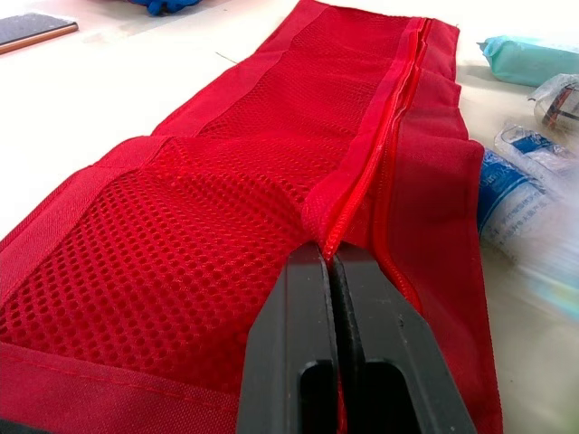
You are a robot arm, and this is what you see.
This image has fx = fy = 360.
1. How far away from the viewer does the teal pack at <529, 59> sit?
About 10.5 in
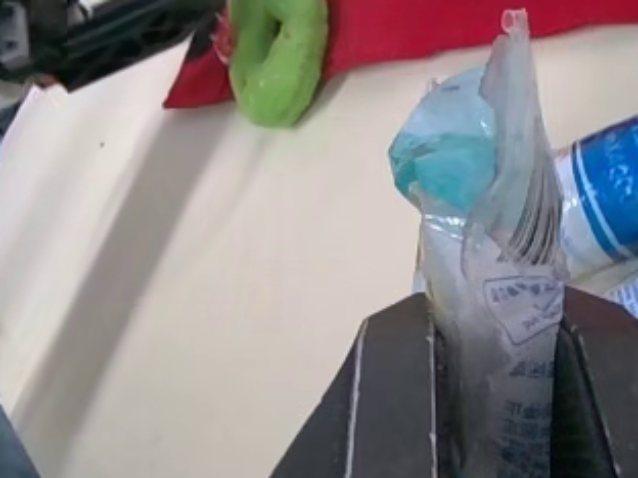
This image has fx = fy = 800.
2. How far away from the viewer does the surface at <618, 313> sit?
About 3.0 in
